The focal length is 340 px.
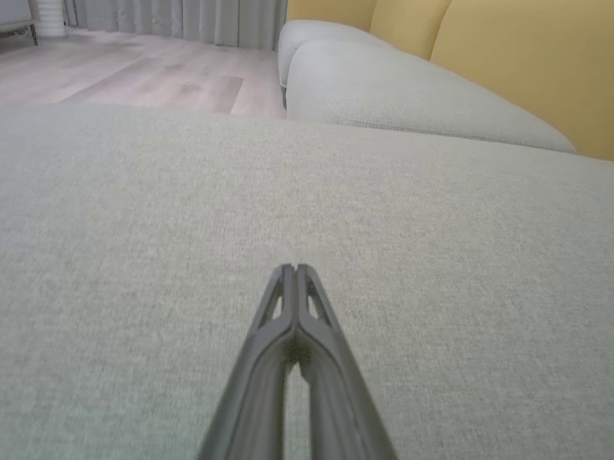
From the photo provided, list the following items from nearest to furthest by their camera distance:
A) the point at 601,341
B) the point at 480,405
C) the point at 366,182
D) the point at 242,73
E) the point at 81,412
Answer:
1. the point at 81,412
2. the point at 480,405
3. the point at 601,341
4. the point at 366,182
5. the point at 242,73

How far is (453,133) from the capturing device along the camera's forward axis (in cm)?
66.7

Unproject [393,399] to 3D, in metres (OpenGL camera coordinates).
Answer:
(0.038, -0.076, -0.150)

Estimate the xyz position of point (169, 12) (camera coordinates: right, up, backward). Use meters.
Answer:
(-1.294, 2.045, -3.212)

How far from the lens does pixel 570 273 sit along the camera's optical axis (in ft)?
0.761

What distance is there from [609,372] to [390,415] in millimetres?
128

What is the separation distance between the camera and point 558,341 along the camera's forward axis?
0.612 ft

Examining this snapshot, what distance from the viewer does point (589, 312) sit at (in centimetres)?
20.6

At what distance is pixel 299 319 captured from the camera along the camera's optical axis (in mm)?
80

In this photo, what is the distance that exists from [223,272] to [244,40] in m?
3.756

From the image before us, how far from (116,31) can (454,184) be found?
397.6cm

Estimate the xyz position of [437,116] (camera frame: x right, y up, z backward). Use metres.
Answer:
(0.251, 0.218, -0.679)

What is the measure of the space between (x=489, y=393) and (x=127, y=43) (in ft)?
11.333

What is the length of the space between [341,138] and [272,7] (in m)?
3.540

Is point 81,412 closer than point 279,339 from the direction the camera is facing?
No

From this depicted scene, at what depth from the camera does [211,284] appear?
18.0 cm

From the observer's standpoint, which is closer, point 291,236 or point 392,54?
point 291,236

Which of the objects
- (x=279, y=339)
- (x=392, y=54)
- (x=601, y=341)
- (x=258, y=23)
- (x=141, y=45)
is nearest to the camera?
(x=279, y=339)

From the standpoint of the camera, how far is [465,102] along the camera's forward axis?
0.755m

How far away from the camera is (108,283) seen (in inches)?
6.72

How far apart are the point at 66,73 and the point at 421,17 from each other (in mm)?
1885

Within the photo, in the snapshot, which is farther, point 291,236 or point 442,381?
point 291,236

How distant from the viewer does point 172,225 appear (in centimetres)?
21.3
